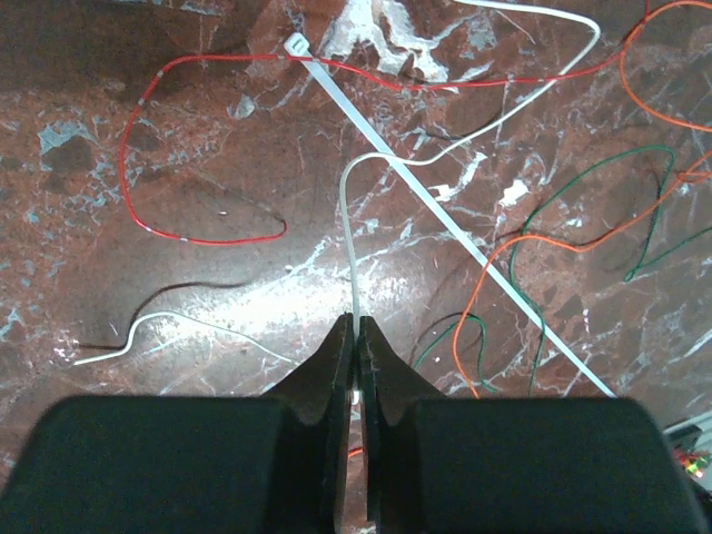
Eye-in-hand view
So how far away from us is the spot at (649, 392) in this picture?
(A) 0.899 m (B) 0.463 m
(B) 0.463 m
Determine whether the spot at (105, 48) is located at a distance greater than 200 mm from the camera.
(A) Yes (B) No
(B) No
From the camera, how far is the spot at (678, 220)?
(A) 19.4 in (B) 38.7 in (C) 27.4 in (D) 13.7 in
(D) 13.7 in
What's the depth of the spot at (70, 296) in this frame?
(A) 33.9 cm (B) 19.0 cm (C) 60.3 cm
(B) 19.0 cm
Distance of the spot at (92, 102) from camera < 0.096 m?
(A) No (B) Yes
(A) No
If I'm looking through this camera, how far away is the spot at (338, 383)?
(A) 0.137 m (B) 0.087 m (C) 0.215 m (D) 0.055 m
(B) 0.087 m
